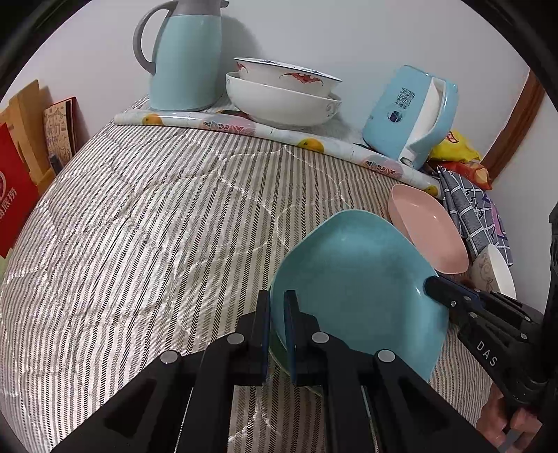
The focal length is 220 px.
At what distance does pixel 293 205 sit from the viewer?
0.226 m

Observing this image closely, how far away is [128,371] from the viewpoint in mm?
105

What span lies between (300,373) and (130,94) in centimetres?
60.9

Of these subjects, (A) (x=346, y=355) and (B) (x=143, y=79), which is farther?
(B) (x=143, y=79)

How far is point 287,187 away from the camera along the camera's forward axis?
0.239 m

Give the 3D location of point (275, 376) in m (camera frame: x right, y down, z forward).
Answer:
(0.000, 0.095, 0.130)

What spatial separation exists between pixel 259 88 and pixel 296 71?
55 millimetres

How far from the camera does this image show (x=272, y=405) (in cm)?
11.7

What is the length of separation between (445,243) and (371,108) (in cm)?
33.8

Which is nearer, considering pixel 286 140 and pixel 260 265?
pixel 260 265

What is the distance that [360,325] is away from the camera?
14.7 centimetres

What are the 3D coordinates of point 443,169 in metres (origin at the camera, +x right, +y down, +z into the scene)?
(0.317, -0.137, 0.296)

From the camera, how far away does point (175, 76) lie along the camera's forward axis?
0.235 m

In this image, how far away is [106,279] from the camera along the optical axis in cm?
13.7

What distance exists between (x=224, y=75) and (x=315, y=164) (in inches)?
10.56

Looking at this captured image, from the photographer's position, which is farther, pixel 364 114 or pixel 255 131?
pixel 364 114

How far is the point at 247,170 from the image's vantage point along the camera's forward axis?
24.2 cm

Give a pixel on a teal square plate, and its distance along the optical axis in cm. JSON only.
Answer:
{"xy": [355, 289], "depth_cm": 15.8}
